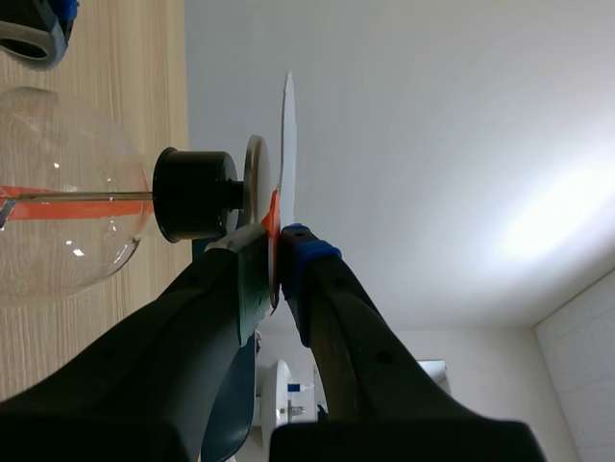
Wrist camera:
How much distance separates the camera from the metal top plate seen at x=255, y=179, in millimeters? 146 mm.
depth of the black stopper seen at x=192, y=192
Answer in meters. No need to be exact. 0.14 m.
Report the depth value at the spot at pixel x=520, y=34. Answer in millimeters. 920 mm.
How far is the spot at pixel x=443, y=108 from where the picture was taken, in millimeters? 1102 mm.
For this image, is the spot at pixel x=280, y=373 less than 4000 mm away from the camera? Yes.
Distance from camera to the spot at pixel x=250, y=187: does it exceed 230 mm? No.
